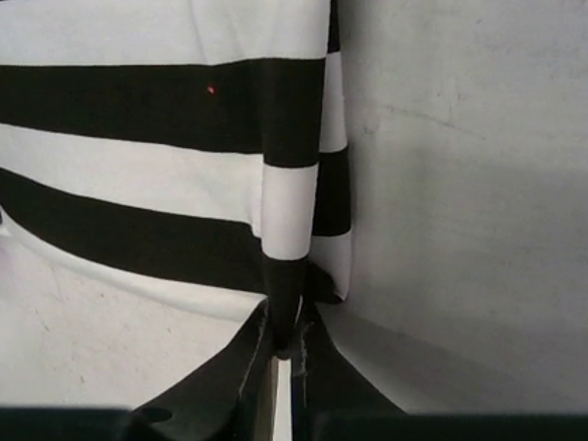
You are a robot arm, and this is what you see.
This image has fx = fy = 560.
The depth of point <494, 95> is 10.0 cm.
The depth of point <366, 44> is 11.3 cm.
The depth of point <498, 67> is 9.8 cm.
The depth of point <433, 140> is 11.0 cm.
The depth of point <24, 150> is 20.9 cm.
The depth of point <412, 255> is 12.2 cm.
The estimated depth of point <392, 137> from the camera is 11.6 cm.
